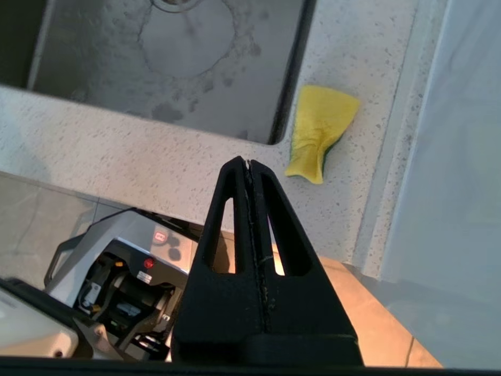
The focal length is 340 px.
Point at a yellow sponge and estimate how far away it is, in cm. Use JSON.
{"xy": [325, 107], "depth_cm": 35.4}
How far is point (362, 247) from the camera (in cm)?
34.7
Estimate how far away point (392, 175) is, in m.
0.33
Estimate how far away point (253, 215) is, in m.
0.10
